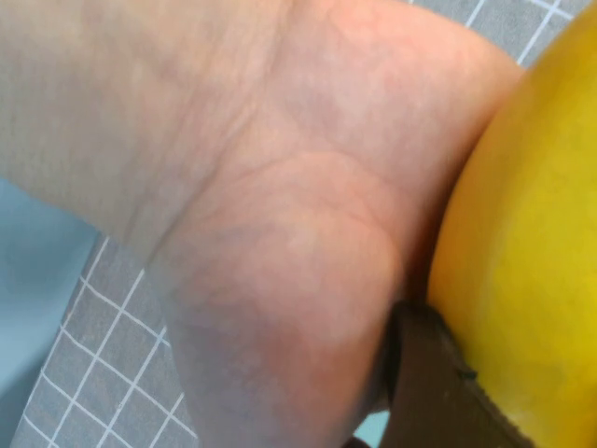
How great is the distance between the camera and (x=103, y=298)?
18.55 inches

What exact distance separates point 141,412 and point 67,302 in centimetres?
11.3

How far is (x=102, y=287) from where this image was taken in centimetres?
47.0

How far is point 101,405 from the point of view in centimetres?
48.3

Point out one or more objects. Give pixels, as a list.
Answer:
- palm [279, 234]
- banana [532, 262]

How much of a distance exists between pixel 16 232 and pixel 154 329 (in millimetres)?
148

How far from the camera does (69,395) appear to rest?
1.626 feet

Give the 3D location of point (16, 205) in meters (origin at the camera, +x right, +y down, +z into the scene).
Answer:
(-0.236, -0.026, 0.483)

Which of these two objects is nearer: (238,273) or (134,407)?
(238,273)

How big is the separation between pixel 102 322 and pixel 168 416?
9.5cm

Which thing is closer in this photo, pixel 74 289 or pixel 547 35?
pixel 547 35

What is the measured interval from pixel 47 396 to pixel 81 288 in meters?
0.11

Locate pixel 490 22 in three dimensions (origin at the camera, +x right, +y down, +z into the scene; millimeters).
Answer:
(108, -119, 316)

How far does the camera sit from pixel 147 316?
0.46 metres

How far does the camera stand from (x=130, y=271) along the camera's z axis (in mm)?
457

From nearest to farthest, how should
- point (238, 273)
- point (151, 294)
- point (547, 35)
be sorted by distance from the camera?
point (238, 273) → point (547, 35) → point (151, 294)

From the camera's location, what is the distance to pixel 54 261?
0.48 meters

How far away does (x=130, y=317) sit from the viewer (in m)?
0.46
